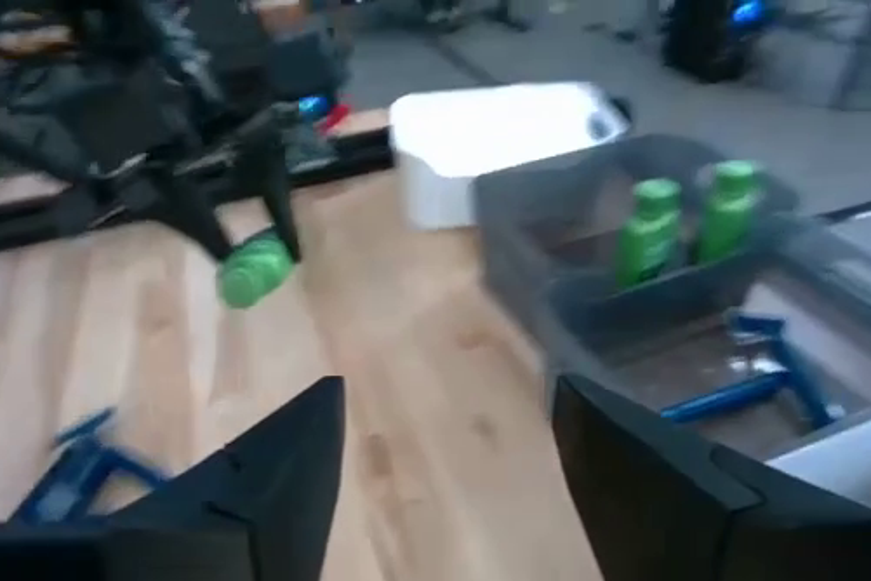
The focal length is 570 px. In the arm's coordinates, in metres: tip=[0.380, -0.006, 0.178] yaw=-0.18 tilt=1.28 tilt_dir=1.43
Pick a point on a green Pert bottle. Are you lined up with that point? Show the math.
Green Pert bottle: pixel (647, 235)
Going straight down, the gripper lands: below the image
Error right in the image ≈ 0.128 m
Error up in the image ≈ 0.243 m
Image right, in the arm's axes = (cos(yaw), sin(yaw)) = (cos(-0.18), sin(-0.18)) = (0.984, -0.179)
Image up, in the arm's axes = (-sin(yaw), cos(yaw)) = (0.179, 0.984)
Move = error right × image right + error up × image up = 0.128 × (0.984, -0.179) + 0.243 × (0.179, 0.984) = (0.169, 0.216) m
Target = tip + move = (0.380, -0.006) + (0.169, 0.216) = (0.549, 0.210) m
Length of the move = √(0.169² + 0.216²) = 0.274 m
Lined up (within 0.02 m)? 0.274 ≥ 0.02, so no
